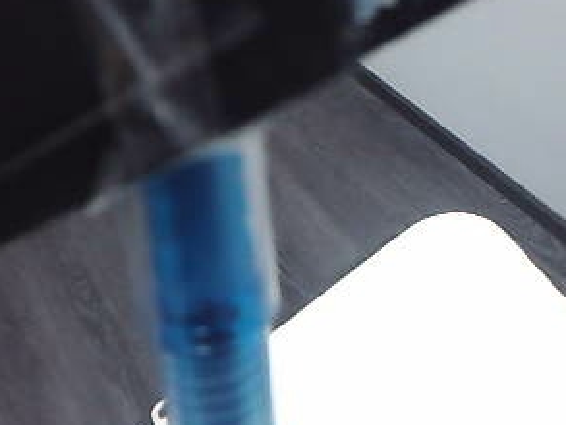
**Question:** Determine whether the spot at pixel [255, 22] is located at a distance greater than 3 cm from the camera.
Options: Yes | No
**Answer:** Yes

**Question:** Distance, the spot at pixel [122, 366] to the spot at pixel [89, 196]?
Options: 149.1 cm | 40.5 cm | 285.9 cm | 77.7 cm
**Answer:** 149.1 cm

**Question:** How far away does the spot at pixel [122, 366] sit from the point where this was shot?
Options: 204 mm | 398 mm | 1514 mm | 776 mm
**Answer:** 1514 mm

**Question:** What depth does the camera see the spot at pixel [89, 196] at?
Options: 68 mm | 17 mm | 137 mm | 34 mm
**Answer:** 68 mm

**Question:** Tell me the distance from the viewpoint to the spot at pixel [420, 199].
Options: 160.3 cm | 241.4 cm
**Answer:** 160.3 cm

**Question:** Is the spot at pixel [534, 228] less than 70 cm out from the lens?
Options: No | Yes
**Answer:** No

